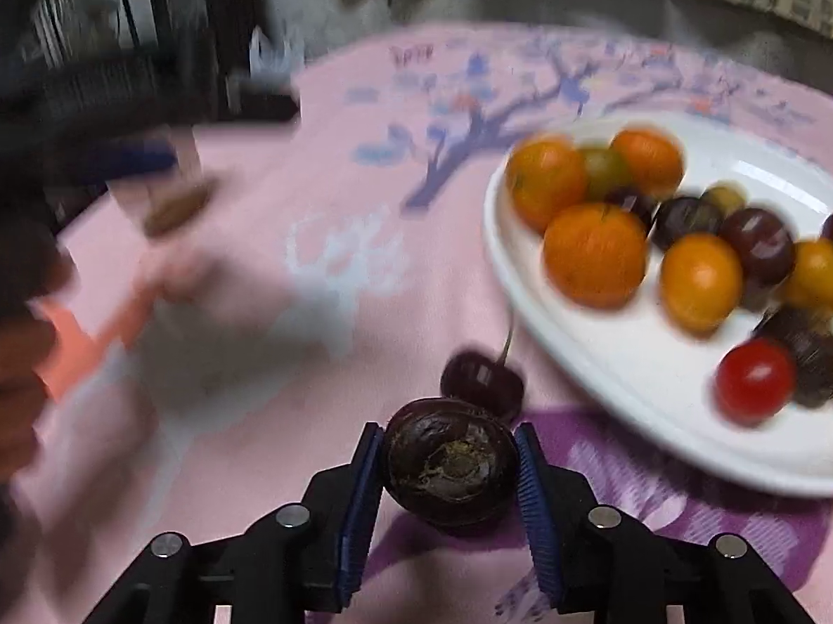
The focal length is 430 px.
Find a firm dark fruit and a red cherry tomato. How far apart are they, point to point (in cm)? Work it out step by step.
Firm dark fruit: at (449, 457), depth ≈ 10.2 cm
Red cherry tomato: at (754, 381), depth ≈ 11.8 cm
Gap in the image plane ≈ 10.3 cm
Depth gap = 11.8 - 10.2 = 1.6 cm
Straight-line distance = sqrt(gap in the image plane^2 + depth gap^2) = sqrt(10.3^2 + 1.6^2) = 10.4 cm
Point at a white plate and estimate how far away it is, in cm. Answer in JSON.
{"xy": [644, 369], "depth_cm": 15.4}
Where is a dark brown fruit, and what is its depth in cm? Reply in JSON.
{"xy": [754, 232], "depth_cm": 14.3}
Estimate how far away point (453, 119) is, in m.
0.330
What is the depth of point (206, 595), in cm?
6.1
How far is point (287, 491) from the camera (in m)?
0.143
